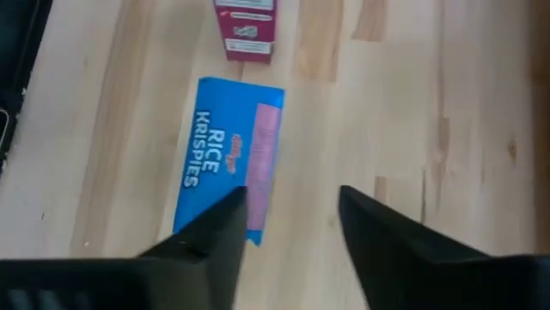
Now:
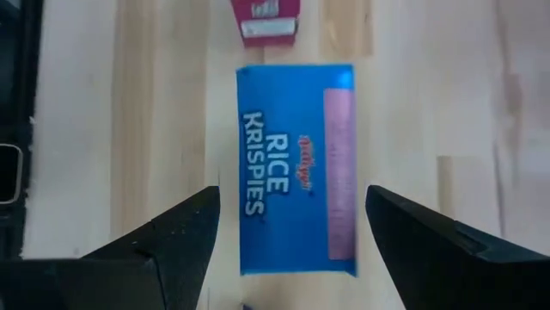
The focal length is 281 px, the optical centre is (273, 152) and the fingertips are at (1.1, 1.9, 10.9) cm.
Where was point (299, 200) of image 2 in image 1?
[224, 180]
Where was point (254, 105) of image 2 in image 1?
[207, 106]
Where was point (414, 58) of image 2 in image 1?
[370, 91]
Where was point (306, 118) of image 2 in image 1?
[241, 122]
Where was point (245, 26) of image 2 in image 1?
[228, 42]
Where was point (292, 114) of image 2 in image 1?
[232, 117]
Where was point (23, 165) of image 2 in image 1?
[7, 129]
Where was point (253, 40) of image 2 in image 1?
[235, 54]
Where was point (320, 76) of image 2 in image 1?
[258, 94]
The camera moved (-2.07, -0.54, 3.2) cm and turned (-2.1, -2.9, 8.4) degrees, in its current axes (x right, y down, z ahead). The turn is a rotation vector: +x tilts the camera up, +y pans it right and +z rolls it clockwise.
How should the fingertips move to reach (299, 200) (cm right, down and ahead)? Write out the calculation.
Match in image 1: (224, 180)
Lens distortion: small
Corrected for the turn = (224, 180) rotated by (2.1, 2.9, -8.4) degrees = (242, 175)
Shift in x = 242 - 299 = -57 px
Pixels from centre = 242 - 273 = -31 px
Depth = (focal length * move right - pixels from centre * move ahead) / shift = (281 * (-2.07) - (-31) * 3.2) / (-57) = (-581.67 - (-99.2)) / (-57) = -482.47 / (-57) = 8.5 cm
Right of the camera = (x - centre x) * depth / focal length = (299 - 273) * 8.5 / 281 = 0.8 cm
Down from the camera = (y - centre y) * depth / focal length = (200 - 152) * 8.5 / 281 = 1.5 cm
From the fingertips = (right, down, depth) - fingertips = (0.8, 1.5, 8.5) - (1.1, 1.9, 10.9) = (-0.3, -0.4, -2.4) cm
If I closed now, would that point be between the fingertips? maybe
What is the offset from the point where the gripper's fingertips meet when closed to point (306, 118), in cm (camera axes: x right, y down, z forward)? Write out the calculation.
Match in image 1: (241, 122)
Lens distortion: small
Corrected for the turn = (241, 122) rotated by (2.1, 2.9, -8.4) degrees = (250, 116)
Shift in x = 250 - 306 = -56 px
Pixels from centre = 250 - 273 = -23 px
Depth = (focal length * move right - pixels from centre * move ahead) / shift = (281 * (-2.07) - (-23) * 3.2) / (-56) = (-581.67 - (-73.6)) / (-56) = -508.07 / (-56) = 9.1 cm
Right of the camera = (x - centre x) * depth / focal length = (306 - 273) * 9.1 / 281 = 1.1 cm
Down from the camera = (y - centre y) * depth / focal length = (118 - 152) * 9.1 / 281 = -1.1 cm
From the fingertips = (right, down, depth) - fingertips = (1.1, -1.1, 9.1) - (1.1, 1.9, 10.9) = (0.0, -3.0, -1.8) cm
If I closed now, would that point be between the fingertips? no
